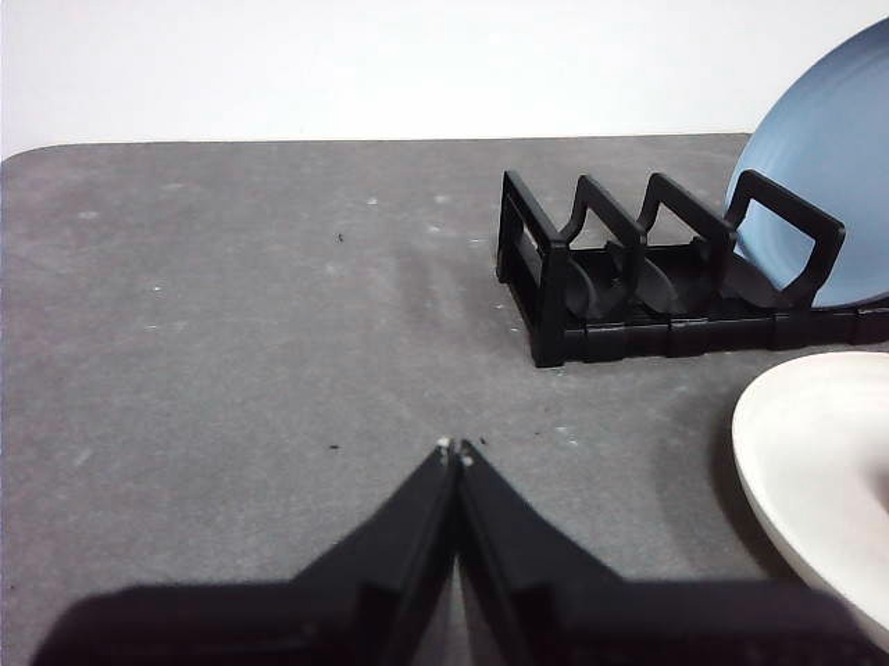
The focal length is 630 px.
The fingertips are 119mm off the table.
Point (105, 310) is 0mm above the table.
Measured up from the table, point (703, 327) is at 17mm.
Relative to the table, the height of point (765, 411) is 18mm.
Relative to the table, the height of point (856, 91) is 127mm.
